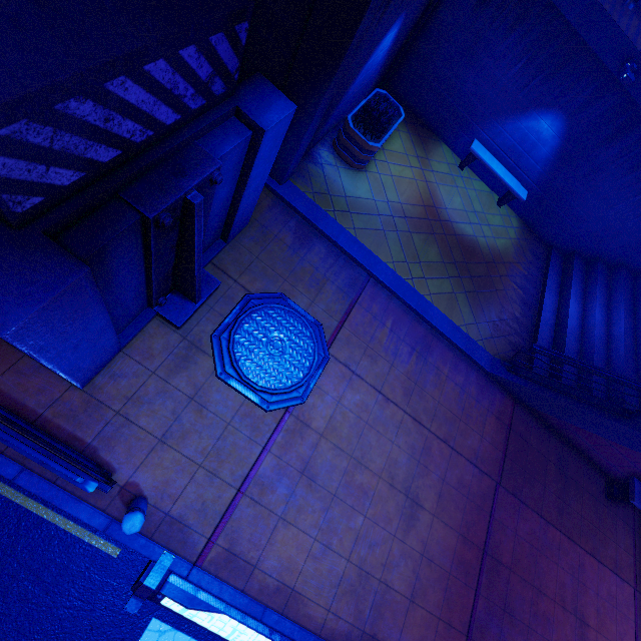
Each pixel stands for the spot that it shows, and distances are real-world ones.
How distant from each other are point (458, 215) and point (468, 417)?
5864mm

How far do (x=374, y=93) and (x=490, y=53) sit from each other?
3377mm

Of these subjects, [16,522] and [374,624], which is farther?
[374,624]

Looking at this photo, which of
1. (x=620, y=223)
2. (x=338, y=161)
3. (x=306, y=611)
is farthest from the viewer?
(x=620, y=223)

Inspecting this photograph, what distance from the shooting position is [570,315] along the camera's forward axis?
959 cm

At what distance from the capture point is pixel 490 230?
10133mm

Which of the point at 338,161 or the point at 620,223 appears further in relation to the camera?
the point at 620,223

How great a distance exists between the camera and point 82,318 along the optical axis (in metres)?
3.03

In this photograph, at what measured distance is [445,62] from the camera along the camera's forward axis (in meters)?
9.07

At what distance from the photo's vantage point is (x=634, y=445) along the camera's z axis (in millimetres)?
7480

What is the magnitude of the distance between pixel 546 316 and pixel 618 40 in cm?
671

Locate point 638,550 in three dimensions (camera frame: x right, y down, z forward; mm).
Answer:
(8434, 6096, 8500)

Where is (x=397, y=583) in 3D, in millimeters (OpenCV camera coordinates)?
(1312, 4502, 5488)

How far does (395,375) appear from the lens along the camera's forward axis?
6867 millimetres

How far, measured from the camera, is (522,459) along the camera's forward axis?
7711 millimetres

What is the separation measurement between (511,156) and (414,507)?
10.4 meters

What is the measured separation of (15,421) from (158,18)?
4.65 meters

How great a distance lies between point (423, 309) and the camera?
7676mm

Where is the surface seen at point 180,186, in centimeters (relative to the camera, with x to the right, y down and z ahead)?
(-141, -135, 323)

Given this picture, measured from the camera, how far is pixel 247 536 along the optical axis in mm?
4762

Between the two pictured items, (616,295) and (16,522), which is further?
(616,295)

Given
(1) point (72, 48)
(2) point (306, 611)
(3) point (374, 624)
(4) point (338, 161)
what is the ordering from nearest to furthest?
(1) point (72, 48)
(2) point (306, 611)
(3) point (374, 624)
(4) point (338, 161)

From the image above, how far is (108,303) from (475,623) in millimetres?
8099
